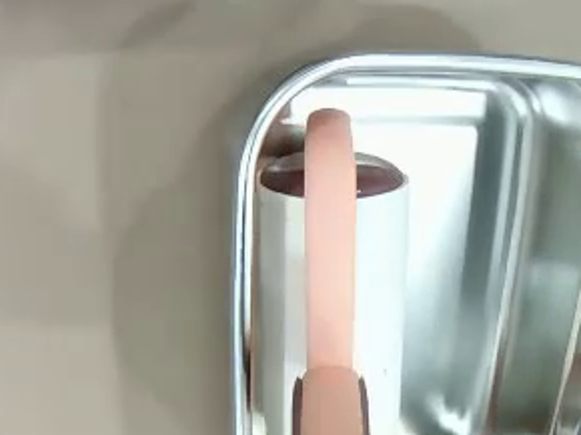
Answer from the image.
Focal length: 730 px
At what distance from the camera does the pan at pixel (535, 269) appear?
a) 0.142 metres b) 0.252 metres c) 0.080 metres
b
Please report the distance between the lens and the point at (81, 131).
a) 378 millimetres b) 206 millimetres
b
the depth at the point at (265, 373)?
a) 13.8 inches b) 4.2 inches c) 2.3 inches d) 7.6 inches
d
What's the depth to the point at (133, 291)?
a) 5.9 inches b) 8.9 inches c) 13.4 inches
b
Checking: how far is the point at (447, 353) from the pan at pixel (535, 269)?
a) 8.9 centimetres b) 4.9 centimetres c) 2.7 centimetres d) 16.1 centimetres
b
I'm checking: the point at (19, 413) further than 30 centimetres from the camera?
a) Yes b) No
b
